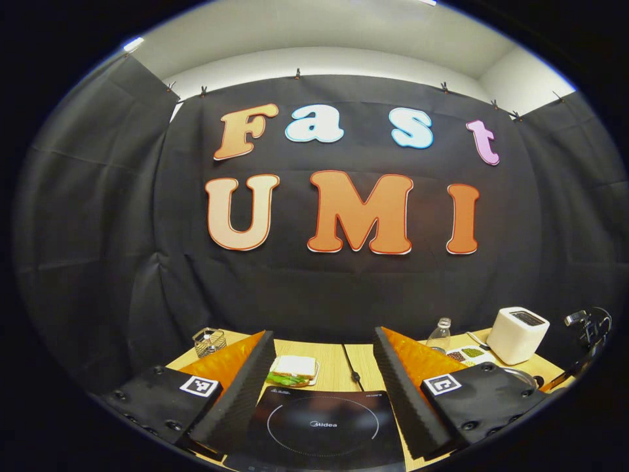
Q: Say how far the surface at (280,107) is from the surface at (488,194). (in cm) Roughly is fine.
A: 96 centimeters
Q: Can you tell if the surface at (306,377) is closer to the camera than the surface at (280,107)? Write 1 for yes and 0 for no.
A: 1
Q: Tell me if the surface at (488,194) is beyond 30 centimeters from the camera. Write 1 for yes and 0 for no.
A: 1
Q: The surface at (358,202) vs the surface at (287,377): is the first one nearer the camera? Write 1 for yes and 0 for no.
A: 0
Q: How far away from the viewer does the surface at (291,174) sit? (in cm) Roughly is fine.
A: 70 centimeters
Q: In this picture, how far from the camera is the surface at (168,288)? (in cm) Roughly is fine.
A: 72 centimeters
